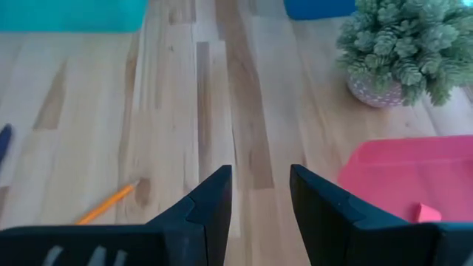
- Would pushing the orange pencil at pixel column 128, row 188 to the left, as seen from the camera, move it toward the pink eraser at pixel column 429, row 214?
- No.
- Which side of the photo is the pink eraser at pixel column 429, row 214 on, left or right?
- Right.
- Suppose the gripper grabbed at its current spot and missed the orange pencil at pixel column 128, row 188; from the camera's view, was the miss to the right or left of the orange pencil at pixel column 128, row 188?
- Right.
